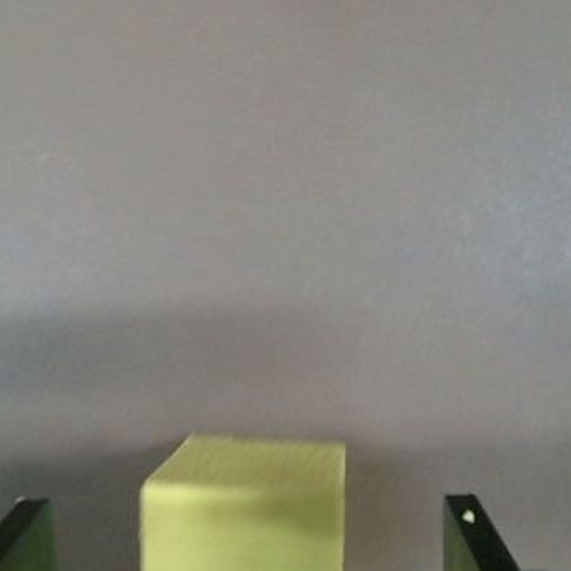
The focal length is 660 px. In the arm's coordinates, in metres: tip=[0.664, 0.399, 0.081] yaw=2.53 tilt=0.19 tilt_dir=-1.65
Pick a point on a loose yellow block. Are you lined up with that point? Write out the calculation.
Loose yellow block: pixel (241, 551)
Where the gripper would land: (278, 451)
Error right in the image ≈ -0.008 m
Error up in the image ≈ -0.022 m
Image right, in the arm's axes = (cos(yaw), sin(yaw)) = (cos(2.53), sin(2.53)) = (-0.819, 0.574)
Image up, in the arm's axes = (-sin(yaw), cos(yaw)) = (-0.574, -0.819)
Move = error right × image right + error up × image up = -0.008 × (-0.819, 0.574) + (-0.022) × (-0.574, -0.819) = (0.019, 0.013) m
Goal = tip + move = (0.664, 0.399) + (0.019, 0.013) = (0.683, 0.412) m
Length of the move = √(0.019² + 0.013²) = 0.023 m
Lined up (within 0.02 m)? 0.023 ≥ 0.02, so no
